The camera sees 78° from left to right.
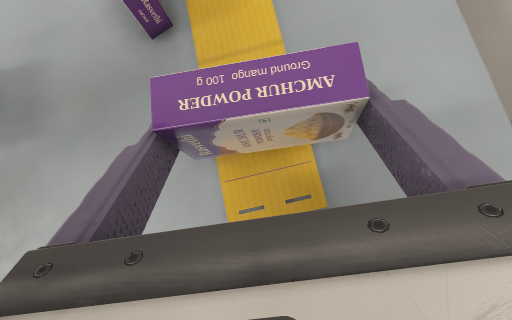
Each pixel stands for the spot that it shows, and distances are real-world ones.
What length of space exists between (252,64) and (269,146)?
0.07 metres

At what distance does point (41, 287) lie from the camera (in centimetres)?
7.4

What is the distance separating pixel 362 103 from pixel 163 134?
10.7 cm

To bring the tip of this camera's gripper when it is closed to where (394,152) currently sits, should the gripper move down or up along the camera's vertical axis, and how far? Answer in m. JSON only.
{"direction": "down", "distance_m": 0.027}

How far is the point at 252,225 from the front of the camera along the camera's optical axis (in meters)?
0.08

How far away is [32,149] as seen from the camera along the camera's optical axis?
367 millimetres

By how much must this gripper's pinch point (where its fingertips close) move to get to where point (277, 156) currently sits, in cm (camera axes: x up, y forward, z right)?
(-2.7, 11.9, 1.8)

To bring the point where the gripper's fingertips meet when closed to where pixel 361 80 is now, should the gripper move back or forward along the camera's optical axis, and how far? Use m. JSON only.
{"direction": "back", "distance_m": 0.049}

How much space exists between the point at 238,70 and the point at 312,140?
7.9 cm

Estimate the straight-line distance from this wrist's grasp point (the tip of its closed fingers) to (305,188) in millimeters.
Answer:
131

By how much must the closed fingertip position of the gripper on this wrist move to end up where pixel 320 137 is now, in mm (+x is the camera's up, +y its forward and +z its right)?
(-15, 7, 40)

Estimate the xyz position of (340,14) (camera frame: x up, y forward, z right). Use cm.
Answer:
(16.4, 35.4, 9.5)

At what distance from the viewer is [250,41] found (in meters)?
0.36

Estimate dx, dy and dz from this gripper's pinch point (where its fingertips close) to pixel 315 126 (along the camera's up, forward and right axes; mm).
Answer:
(-11, -17, 32)

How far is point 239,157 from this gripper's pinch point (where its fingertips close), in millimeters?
129

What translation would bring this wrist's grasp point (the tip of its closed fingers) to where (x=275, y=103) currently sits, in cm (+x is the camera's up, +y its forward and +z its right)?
(-0.2, -4.6, 0.6)

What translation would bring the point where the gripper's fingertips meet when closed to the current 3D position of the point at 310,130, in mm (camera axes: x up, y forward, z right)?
(-12, -11, 30)

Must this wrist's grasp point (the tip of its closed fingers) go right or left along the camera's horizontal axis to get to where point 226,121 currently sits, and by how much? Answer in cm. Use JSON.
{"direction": "left", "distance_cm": 1.9}

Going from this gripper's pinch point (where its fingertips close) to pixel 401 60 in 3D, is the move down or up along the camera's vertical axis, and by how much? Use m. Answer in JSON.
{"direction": "up", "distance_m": 0.075}

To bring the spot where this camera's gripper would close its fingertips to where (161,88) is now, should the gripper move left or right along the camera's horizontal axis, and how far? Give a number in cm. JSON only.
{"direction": "left", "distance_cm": 5.5}
